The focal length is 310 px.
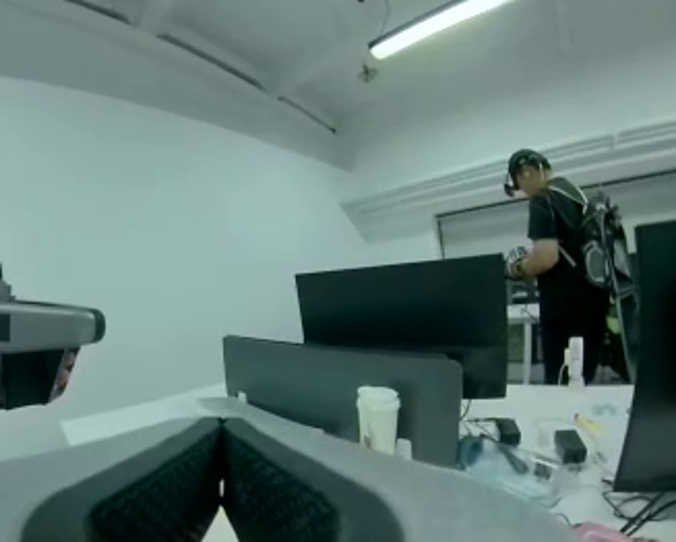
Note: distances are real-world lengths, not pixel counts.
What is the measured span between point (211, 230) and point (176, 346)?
0.877 m

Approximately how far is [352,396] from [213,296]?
61.25 inches

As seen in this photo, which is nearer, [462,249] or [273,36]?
[273,36]

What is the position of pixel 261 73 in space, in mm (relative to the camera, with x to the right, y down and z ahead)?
(-704, -2159, 3002)

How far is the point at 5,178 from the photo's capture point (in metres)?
0.950

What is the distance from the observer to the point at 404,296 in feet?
2.999

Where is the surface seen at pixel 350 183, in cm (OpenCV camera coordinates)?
(19.4, -115.1, 417.2)

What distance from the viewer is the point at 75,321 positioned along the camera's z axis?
160mm

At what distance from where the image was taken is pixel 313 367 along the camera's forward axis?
880mm

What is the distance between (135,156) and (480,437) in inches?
85.98

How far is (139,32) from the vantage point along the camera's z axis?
1.781 m

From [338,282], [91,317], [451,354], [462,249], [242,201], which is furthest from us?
[462,249]

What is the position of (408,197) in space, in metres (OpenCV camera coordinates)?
(0.829, -0.831, 3.718)

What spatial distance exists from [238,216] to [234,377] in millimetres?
1605

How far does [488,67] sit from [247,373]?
154.43 inches

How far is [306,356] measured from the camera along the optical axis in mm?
892

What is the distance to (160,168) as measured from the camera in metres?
1.809

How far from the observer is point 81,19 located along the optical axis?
136.7 cm

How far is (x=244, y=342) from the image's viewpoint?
1.037 metres

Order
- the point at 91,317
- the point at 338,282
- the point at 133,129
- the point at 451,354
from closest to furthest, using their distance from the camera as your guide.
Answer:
the point at 91,317 < the point at 451,354 < the point at 338,282 < the point at 133,129

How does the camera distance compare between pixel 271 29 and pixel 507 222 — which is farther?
pixel 507 222

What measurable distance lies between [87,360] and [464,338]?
1.707 m

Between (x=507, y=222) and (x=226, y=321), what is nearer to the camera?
(x=226, y=321)
